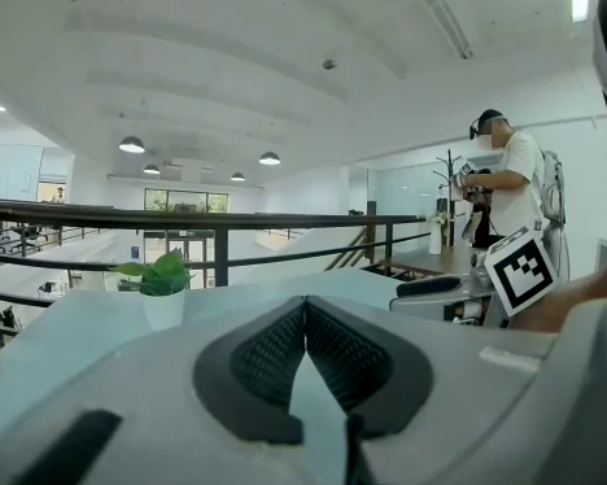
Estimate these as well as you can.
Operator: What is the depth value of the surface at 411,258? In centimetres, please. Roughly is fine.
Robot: about 130 cm
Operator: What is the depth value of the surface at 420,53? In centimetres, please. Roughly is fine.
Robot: about 197 cm
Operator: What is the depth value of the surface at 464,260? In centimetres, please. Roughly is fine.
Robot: about 113 cm
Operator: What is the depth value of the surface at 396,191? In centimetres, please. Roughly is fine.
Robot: about 505 cm
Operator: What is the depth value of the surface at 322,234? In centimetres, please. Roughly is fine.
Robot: about 326 cm
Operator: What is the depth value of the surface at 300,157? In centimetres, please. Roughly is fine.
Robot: about 541 cm
